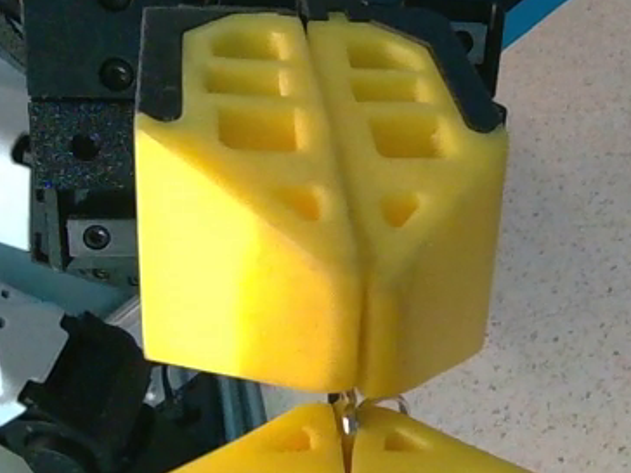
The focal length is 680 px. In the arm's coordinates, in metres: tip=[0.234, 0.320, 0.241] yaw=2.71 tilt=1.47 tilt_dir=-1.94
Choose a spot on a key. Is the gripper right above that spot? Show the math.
Key: at (347, 427)
Spot straight below the gripper: (348, 444)
Gap right in the image ≈ 0.006 m
Gap up in the image ≈ -0.005 m (as if seen from straight overhead; perspective puts the point's pixel above the landing spot)
Image right, in the arm's axes = (cos(yaw), sin(yaw)) = (cos(2.71), sin(2.71)) = (-0.908, 0.418)
Image up, in the arm's axes = (-sin(yaw), cos(yaw)) = (-0.418, -0.908)
Move = gap right × image right + gap up × image up = 0.006 × (-0.908, 0.418) + (-0.005) × (-0.418, -0.908) = (-0.003, 0.007) m
Target = tip + move = (0.234, 0.320) + (-0.003, 0.007) = (0.231, 0.327) m
Length of the move = √((-0.003)² + 0.007²) = 0.008 m
Lined up (within 0.02 m)? 0.008 < 0.02, so yes
